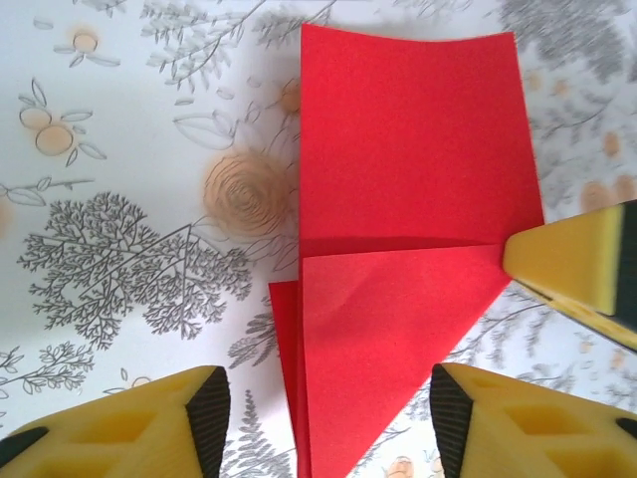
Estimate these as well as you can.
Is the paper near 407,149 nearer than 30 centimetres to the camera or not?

yes

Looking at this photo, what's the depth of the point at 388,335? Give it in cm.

15.2 centimetres

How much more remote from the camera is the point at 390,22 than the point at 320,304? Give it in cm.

7.4 centimetres

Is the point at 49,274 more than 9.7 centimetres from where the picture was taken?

yes

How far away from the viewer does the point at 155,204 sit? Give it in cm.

16.2 centimetres

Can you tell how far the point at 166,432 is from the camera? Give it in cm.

6.2 centimetres

